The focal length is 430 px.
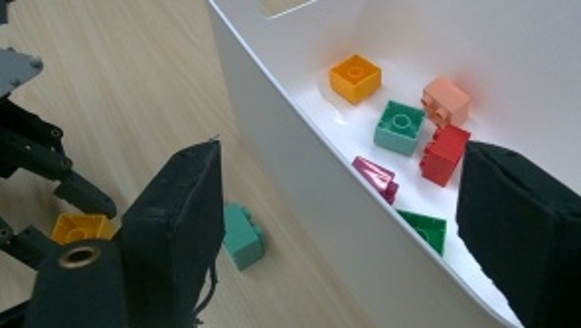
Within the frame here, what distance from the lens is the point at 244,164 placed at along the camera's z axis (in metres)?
0.337

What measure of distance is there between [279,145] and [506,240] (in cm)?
16.5

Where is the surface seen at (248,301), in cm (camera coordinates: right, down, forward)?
(-2.7, 8.8, 28.0)

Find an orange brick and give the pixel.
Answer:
(356,78)

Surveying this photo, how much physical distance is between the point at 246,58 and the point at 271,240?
0.144 metres

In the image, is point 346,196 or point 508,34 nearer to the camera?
point 346,196

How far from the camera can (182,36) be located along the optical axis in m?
0.424

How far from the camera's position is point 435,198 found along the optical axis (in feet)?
1.017

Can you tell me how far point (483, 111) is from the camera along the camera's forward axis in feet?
1.074

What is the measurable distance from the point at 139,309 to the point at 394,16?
0.328m

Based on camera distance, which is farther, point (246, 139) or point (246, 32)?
point (246, 139)

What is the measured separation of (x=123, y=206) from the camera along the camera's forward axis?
321mm

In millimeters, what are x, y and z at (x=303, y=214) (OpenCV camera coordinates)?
(9, 32, 279)

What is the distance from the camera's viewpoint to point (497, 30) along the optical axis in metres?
0.285

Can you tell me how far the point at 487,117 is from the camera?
0.327m

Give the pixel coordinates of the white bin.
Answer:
(281, 133)

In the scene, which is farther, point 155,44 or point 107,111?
point 155,44

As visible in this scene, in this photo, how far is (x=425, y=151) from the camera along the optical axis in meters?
0.301
